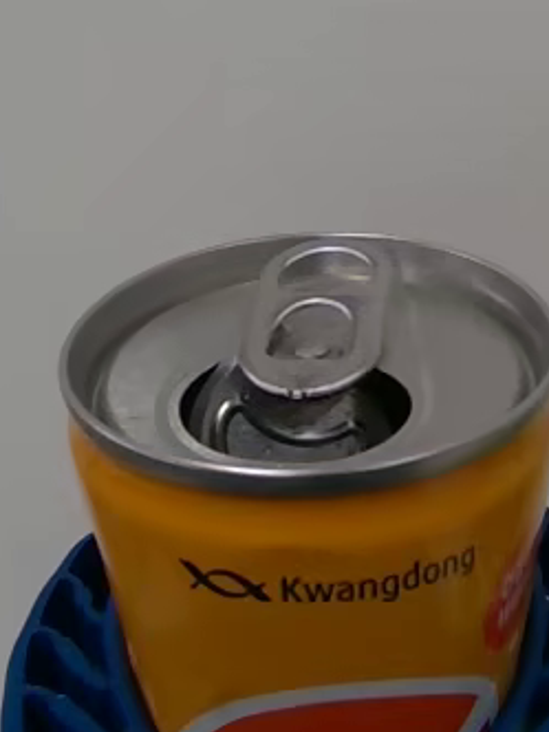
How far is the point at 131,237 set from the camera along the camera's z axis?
0.333m

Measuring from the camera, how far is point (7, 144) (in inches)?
13.06

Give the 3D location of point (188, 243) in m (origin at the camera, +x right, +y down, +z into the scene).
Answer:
(-0.032, -0.046, 0.319)

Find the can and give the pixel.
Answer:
(320, 563)

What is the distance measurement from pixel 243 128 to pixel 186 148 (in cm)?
2.4

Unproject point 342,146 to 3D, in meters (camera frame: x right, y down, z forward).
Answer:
(0.023, -0.074, 0.283)

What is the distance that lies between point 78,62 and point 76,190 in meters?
0.051

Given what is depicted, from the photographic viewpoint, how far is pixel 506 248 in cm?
27.7

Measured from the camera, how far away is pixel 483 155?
0.266 meters

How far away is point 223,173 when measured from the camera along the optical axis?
1.003ft

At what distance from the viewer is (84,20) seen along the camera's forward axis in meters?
0.296

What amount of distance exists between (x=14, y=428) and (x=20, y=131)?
0.142m

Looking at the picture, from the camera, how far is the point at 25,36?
1.008 feet

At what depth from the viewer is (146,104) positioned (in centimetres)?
30.4

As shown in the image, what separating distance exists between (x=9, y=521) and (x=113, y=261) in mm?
161
